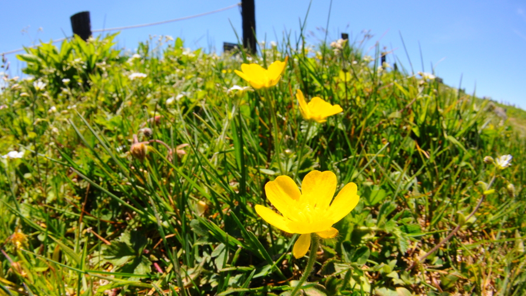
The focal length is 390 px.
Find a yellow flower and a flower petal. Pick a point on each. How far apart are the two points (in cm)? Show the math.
Yellow flower: at (307, 206), depth ≈ 10.2 cm
Flower petal: at (344, 202), depth ≈ 9.4 cm
Offset in the image plane ≈ 0.7 cm
Depth offset = 10.2 - 9.4 = 0.8 cm
Straight-line distance = sqrt(offset in the image plane^2 + depth offset^2) = sqrt(0.7^2 + 0.8^2) = 1.1 cm
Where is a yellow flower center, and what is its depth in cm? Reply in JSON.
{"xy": [305, 211], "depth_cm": 9.7}
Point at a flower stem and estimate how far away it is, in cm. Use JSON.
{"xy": [303, 277], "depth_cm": 9.1}
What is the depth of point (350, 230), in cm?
13.4
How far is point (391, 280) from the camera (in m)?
0.14
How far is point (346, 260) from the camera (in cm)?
12.9
